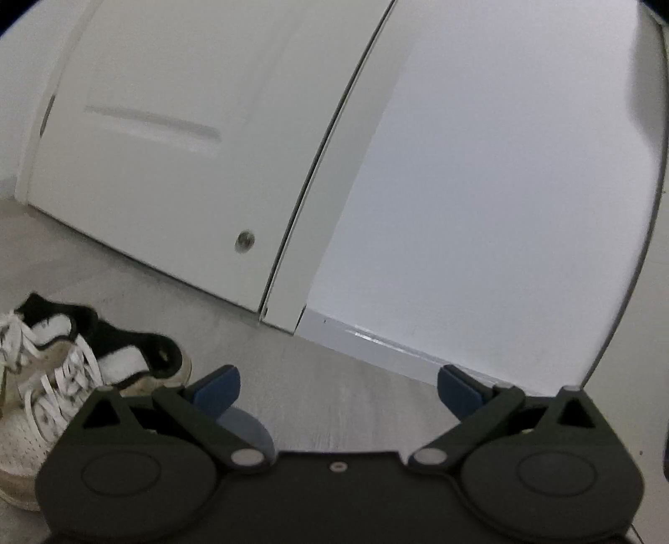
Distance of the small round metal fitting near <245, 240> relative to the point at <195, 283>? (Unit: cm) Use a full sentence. The estimated distance from the small round metal fitting near <245, 240> to the point at <195, 283> is 14.2 centimetres.
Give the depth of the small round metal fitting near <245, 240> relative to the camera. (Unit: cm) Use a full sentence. The estimated depth of the small round metal fitting near <245, 240> from the camera is 56.1 centimetres.
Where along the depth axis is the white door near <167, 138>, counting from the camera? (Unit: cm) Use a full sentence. The distance from the camera to the white door near <167, 138> is 50.2 centimetres.
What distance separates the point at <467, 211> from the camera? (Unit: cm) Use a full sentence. From the viewpoint of this photo, the point at <467, 211> is 53.8 centimetres away.
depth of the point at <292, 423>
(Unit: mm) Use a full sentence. Seen from the camera, the point at <292, 423> lies at a depth of 376 millimetres.
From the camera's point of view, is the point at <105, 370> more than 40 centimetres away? No.
